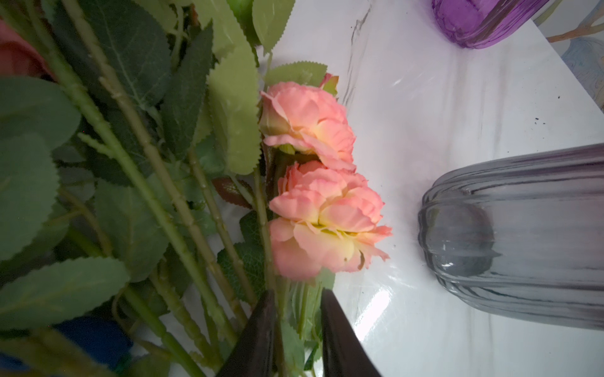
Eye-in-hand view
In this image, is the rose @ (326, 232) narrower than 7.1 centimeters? yes
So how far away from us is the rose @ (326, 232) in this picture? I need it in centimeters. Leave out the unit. 9.5
